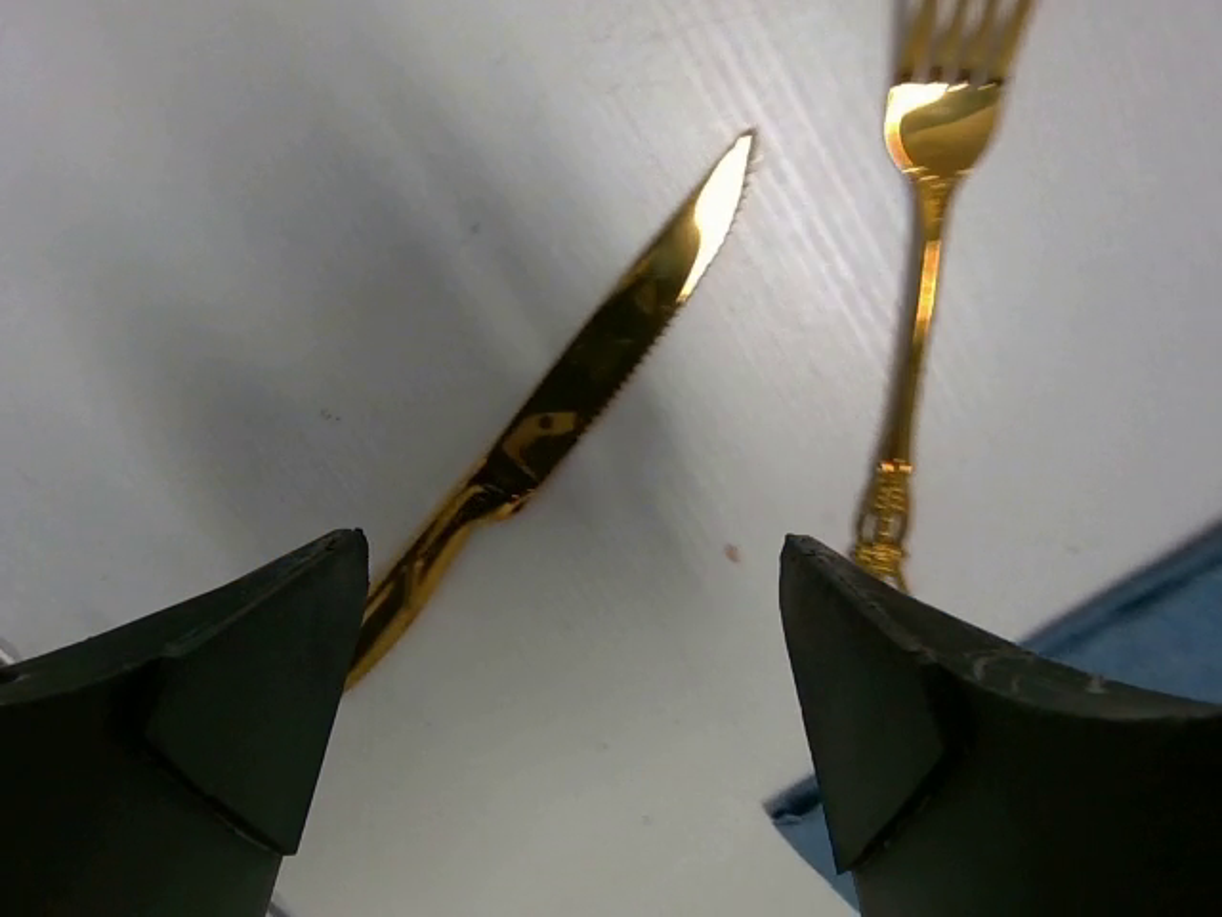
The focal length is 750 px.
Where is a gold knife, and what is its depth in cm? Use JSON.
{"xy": [579, 386], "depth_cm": 20.5}
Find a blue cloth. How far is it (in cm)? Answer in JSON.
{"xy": [1152, 631], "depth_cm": 22.8}
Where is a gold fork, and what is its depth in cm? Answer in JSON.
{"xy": [944, 100], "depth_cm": 17.8}
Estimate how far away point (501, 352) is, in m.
0.201
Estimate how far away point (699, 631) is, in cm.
23.2
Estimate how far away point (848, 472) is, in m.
0.213
